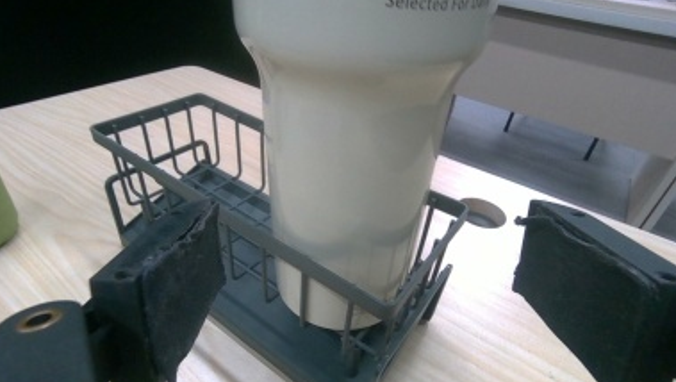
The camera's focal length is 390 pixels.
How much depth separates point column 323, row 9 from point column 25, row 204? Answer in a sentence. My estimate is 23 cm.
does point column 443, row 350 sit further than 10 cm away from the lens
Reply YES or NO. YES
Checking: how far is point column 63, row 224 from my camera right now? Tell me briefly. About 32 cm from the camera.
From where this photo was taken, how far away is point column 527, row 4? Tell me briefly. Looks like 131 cm.
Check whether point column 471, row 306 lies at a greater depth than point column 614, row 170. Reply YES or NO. NO
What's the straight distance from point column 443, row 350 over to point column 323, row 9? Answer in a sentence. It comes to 23 cm.
